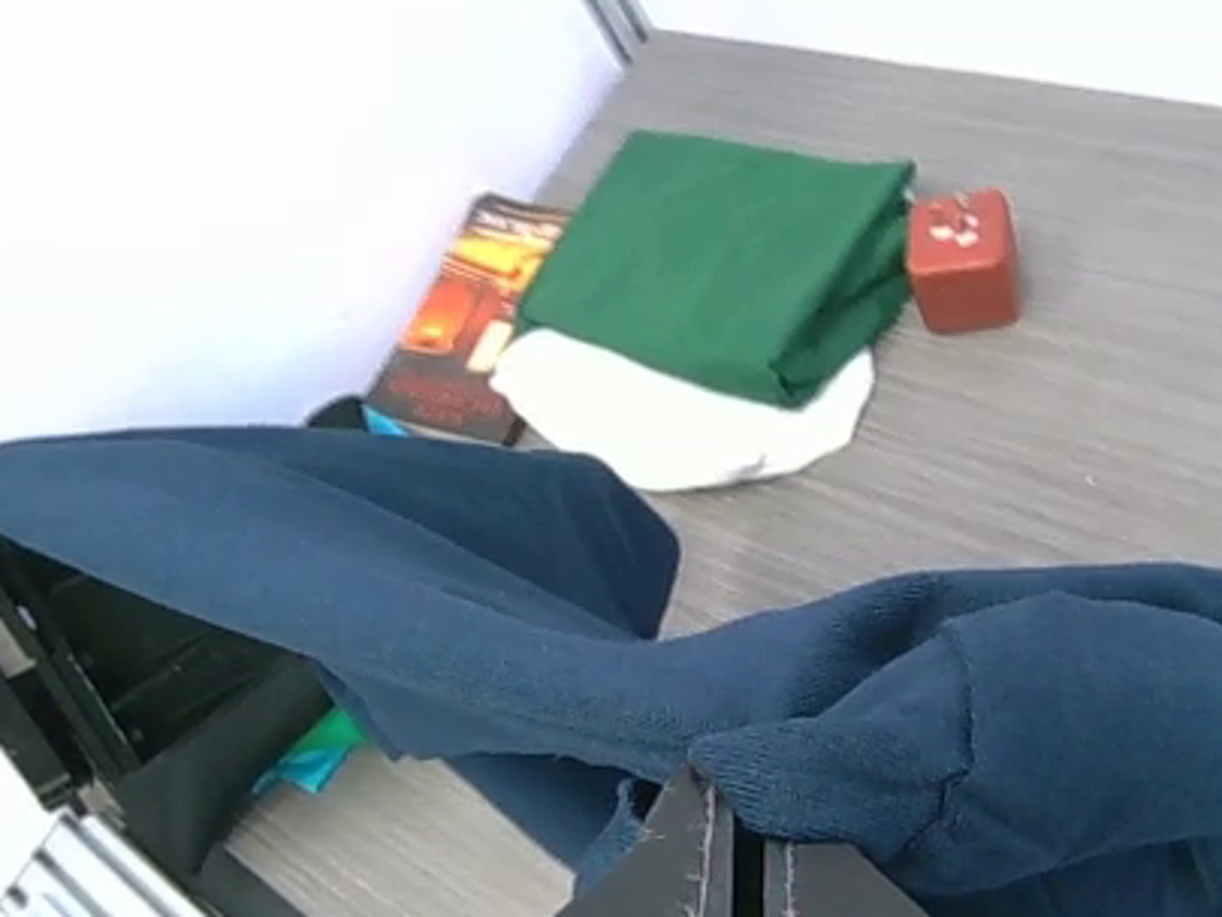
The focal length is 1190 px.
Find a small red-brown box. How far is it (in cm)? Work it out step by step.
Pixel: (964, 257)
Opposite edges: (953, 197), (971, 329)
Size in pixels = sqrt((971 - 953)^2 + (329 - 197)^2) = 133 px
Physical size: about 7.5 cm
Depth = focal length * physical size / size in pixels = 1190 * 7.5 / 133 = 67.1 cm
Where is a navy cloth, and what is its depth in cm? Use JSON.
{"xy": [1163, 767], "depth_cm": 13.1}
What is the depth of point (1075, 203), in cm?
72.4
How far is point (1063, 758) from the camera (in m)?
0.125
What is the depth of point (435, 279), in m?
0.886
